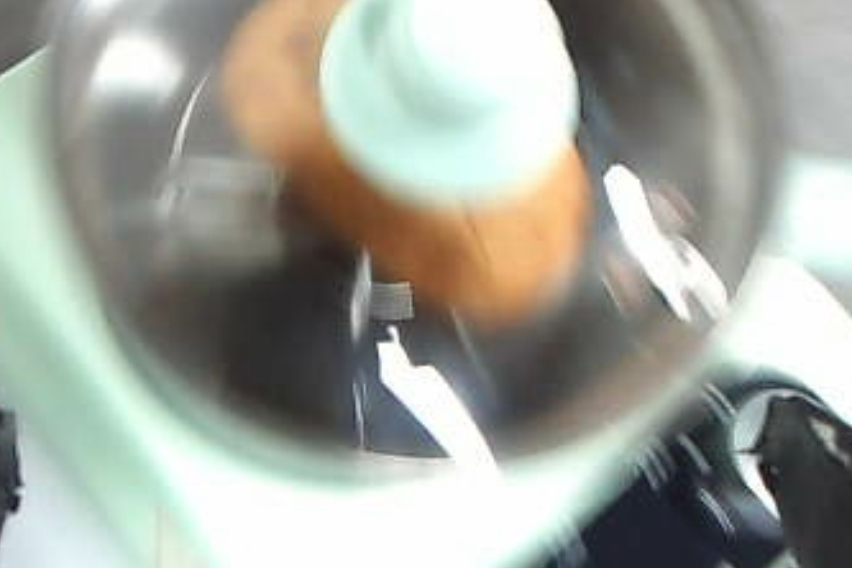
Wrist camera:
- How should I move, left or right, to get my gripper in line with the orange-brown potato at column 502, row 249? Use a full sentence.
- For alignment with the orange-brown potato at column 502, row 249, the direction of travel is right.
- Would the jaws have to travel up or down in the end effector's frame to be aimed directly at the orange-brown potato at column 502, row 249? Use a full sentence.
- In gripper coordinates, pointing straight at the orange-brown potato at column 502, row 249 requires the gripper to move down.
